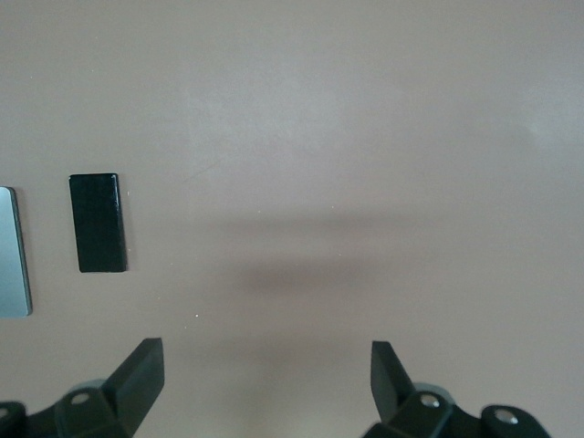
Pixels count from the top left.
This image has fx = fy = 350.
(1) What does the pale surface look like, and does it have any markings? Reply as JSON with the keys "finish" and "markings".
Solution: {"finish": "smooth and slightly shiny", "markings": "a few tiny white specks and blurry darker patches"}
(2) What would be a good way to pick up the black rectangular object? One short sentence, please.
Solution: Grip it gently by its two long sides.
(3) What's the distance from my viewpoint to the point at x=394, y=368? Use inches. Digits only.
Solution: 4.8
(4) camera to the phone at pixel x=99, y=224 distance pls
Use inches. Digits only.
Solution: 21.9
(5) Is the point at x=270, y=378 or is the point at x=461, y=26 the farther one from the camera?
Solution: point at x=270, y=378
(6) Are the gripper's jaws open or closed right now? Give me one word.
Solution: Open
